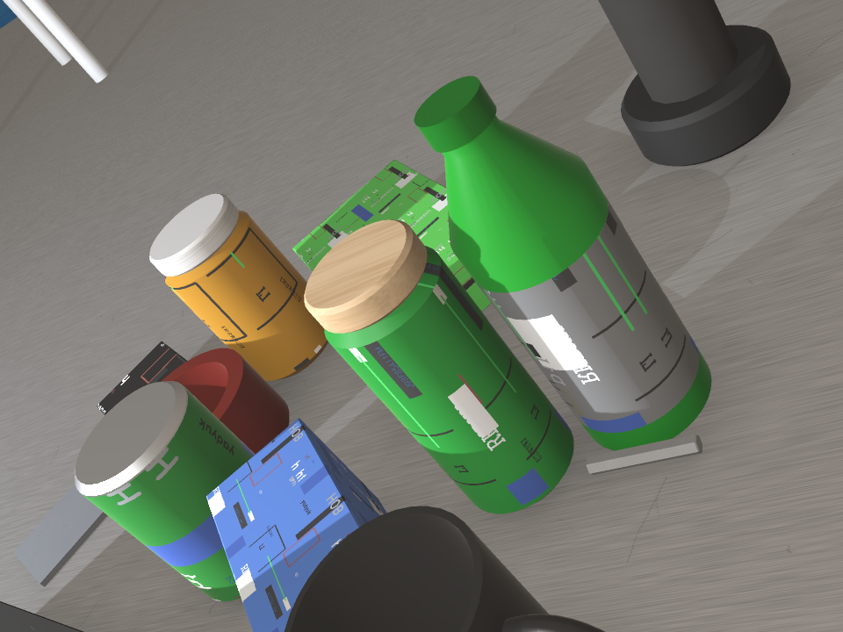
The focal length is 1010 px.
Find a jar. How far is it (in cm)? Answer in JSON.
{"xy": [439, 366], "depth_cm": 42.2}
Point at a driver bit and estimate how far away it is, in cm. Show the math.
Pixel: (644, 454)
Edge pixels: (586, 466), (701, 442)
Size in pixels = √((701 - 586)² + (466 - 442)²) = 117 px
Actual size ≈ 5.5 cm
Depth = focal length × actual size / size in pixels = 1010 × 5.5 / 117 = 47.5 cm
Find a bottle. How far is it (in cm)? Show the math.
Pixel: (564, 273)
Edge pixels: (495, 308), (618, 218)
Size in pixels = √((618 - 495)² + (308 - 218)²) = 152 px
Actual size ≈ 6.3 cm
Depth = focal length × actual size / size in pixels = 1010 × 6.3 / 152 = 41.9 cm
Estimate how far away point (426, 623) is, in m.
0.400
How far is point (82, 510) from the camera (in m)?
0.714
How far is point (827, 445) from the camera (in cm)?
41.1
